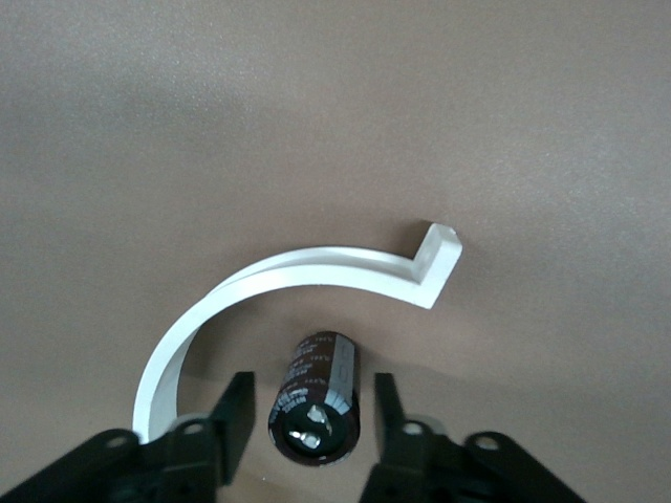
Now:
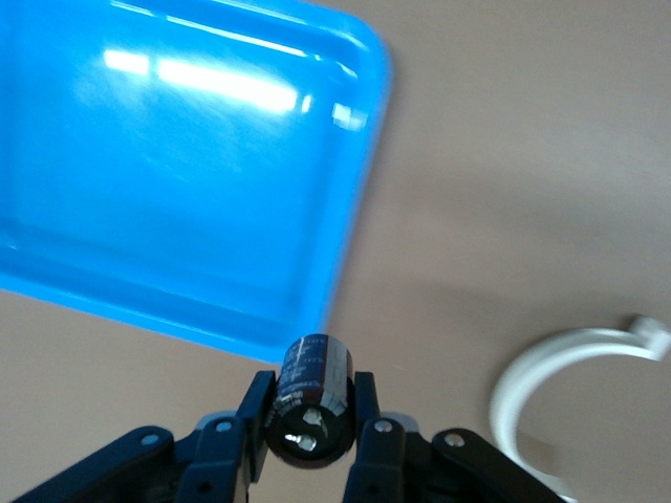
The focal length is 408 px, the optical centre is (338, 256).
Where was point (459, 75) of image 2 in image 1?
out of view
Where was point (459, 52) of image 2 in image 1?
out of view
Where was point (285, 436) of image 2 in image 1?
moved
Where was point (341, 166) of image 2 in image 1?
out of view
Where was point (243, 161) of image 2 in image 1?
out of view
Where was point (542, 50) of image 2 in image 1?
out of view
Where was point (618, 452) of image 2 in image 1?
out of view
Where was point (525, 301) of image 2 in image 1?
[197, 172]
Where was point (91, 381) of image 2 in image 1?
out of view
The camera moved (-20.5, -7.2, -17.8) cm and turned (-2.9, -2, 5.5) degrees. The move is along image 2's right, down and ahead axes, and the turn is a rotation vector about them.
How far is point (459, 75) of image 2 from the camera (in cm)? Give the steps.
In image 1: out of view, so can't triangulate
Estimated depth ≈ 28.9 cm
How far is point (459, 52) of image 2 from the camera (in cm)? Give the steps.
In image 1: out of view, so can't triangulate
Estimated depth ≈ 28.5 cm
